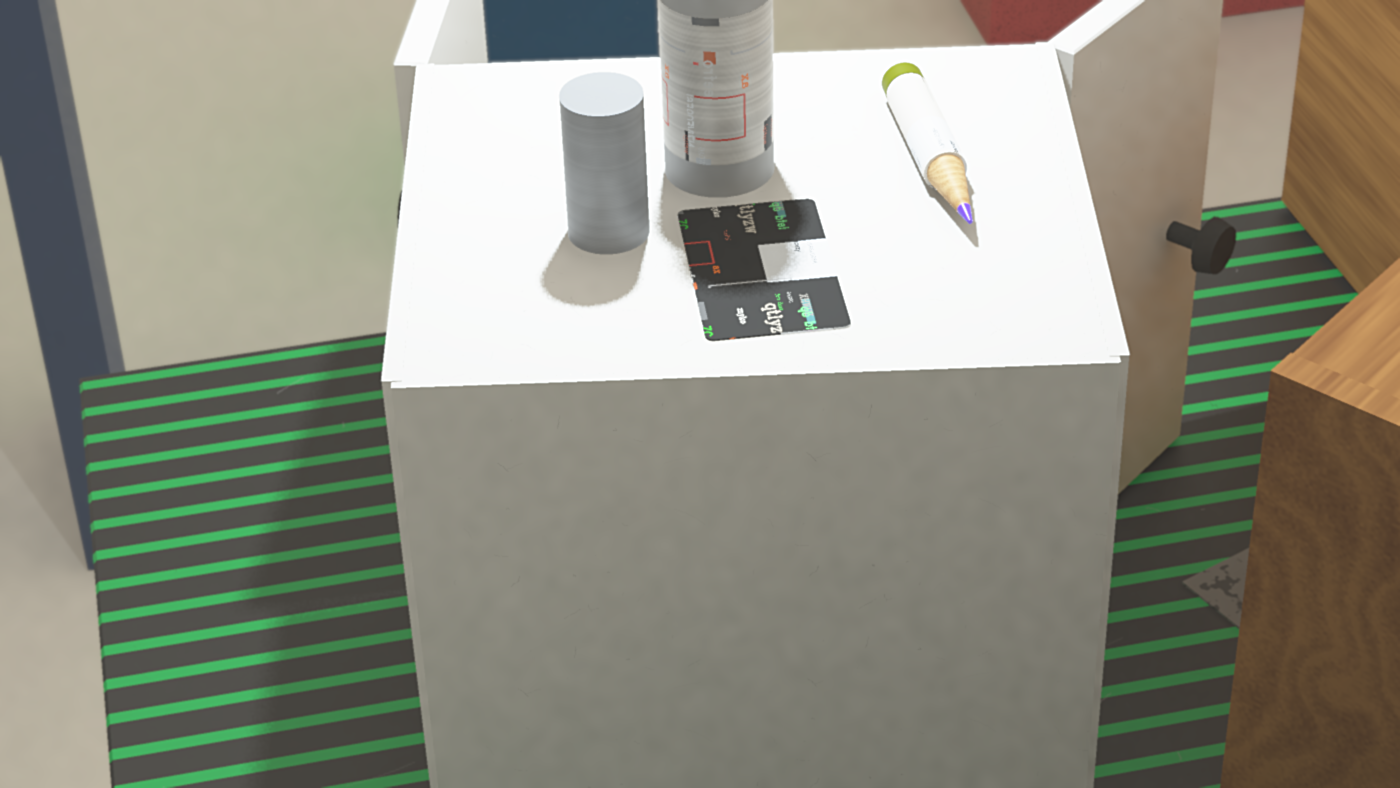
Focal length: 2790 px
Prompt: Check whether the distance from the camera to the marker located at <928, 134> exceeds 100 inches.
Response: No

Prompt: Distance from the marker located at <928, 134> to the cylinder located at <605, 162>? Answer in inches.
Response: 5.4 inches

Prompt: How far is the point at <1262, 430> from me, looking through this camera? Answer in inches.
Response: 56.2 inches

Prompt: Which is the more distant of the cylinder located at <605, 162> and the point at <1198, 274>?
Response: The point at <1198, 274>

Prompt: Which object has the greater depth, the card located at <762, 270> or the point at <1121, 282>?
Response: The point at <1121, 282>

